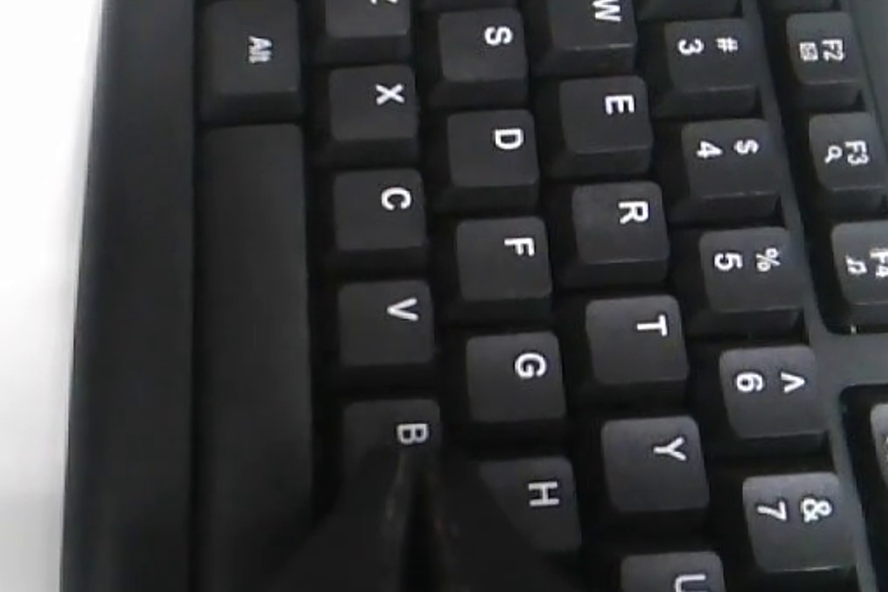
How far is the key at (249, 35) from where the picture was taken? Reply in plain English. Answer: The estimated depth of the key at (249, 35) from the camera is 14.7 cm.
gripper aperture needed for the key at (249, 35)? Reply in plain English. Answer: The span of the key at (249, 35) from edge to edge is 1.7 cm.
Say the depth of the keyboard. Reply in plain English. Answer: The keyboard appears at a camera distance of 13.7 cm.
